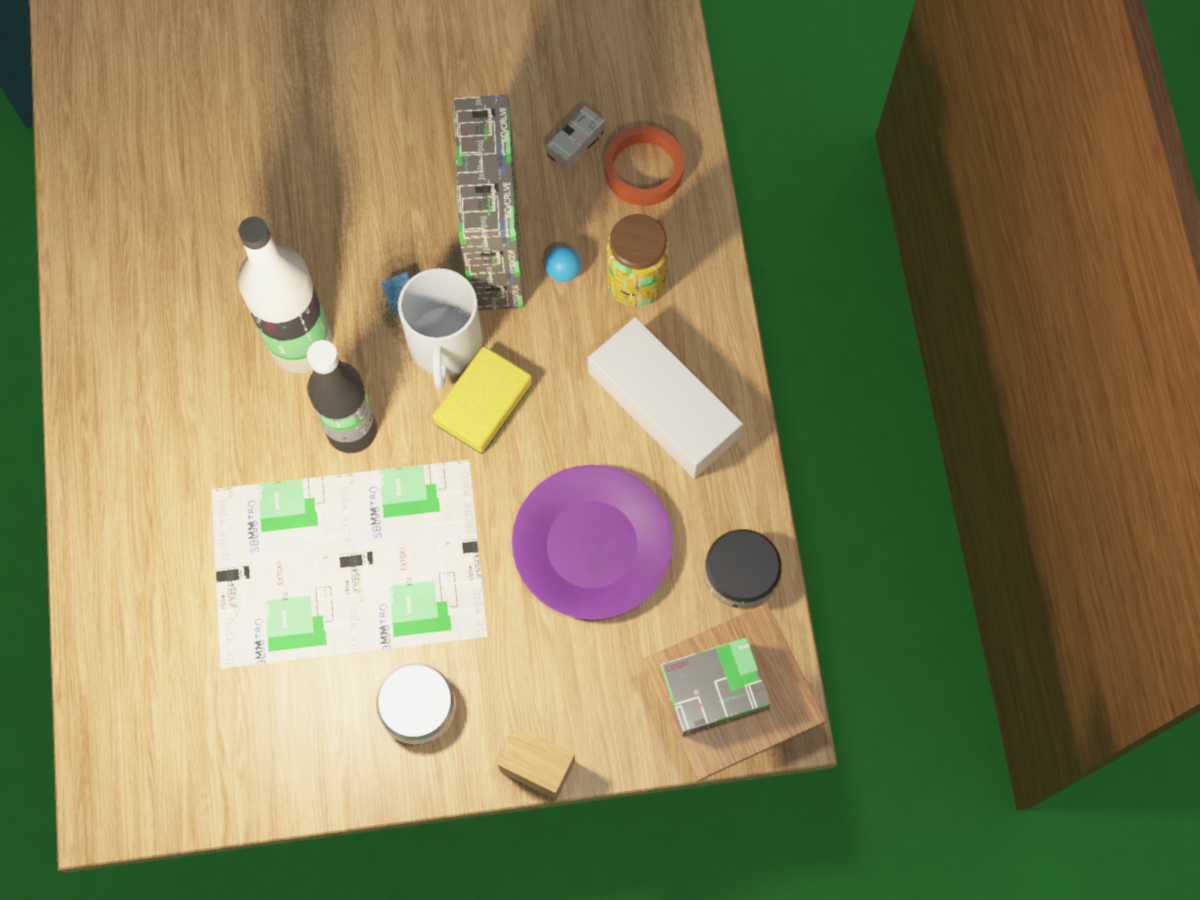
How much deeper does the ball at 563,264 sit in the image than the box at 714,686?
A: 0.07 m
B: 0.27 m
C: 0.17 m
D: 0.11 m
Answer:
B
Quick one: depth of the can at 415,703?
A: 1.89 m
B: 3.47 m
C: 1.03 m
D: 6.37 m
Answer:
A
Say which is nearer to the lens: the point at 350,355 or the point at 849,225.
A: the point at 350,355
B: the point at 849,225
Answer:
A
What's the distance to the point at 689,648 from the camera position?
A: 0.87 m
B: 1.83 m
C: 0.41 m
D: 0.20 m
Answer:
B
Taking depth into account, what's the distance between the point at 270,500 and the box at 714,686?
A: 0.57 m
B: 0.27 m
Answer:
A
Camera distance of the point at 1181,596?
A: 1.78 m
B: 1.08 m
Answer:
A
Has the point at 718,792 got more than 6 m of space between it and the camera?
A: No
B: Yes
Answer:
A
